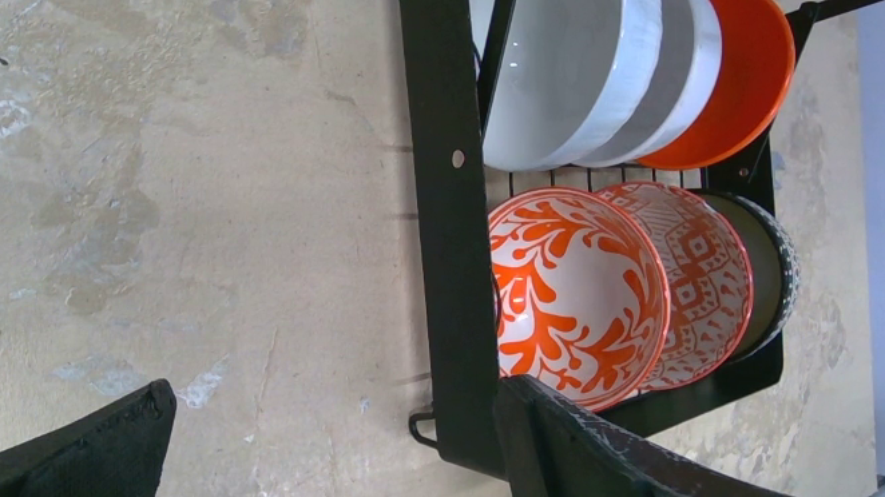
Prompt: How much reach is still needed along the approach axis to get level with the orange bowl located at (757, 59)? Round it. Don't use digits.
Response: Twenty-five centimetres

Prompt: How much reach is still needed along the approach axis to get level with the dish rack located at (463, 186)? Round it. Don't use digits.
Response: Thirteen centimetres

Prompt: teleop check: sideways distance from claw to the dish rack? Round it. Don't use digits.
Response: Five centimetres to the right

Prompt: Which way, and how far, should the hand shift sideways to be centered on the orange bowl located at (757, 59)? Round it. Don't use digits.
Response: Twenty-three centimetres to the right

